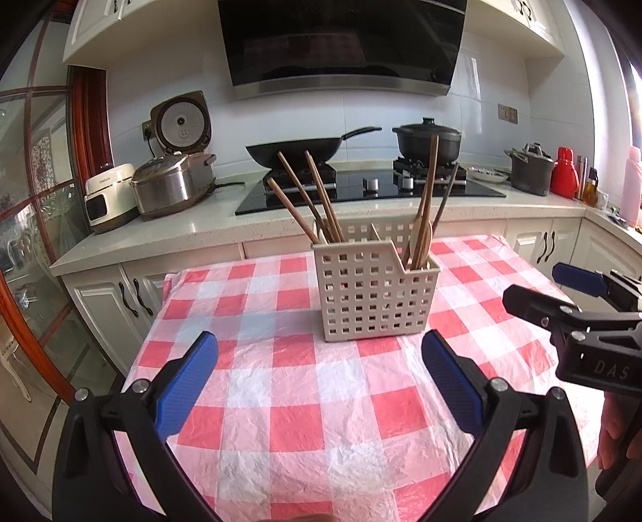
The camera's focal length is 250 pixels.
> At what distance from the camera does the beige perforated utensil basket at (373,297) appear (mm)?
Around 288 mm.
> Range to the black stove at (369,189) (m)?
Around 0.609 m.
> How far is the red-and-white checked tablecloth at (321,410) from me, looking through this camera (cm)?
Around 23.8 cm.
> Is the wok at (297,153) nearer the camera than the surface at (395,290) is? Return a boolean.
False
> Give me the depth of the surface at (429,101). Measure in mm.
Around 898 mm.
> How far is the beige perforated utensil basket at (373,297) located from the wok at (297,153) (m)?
Around 0.516 m.
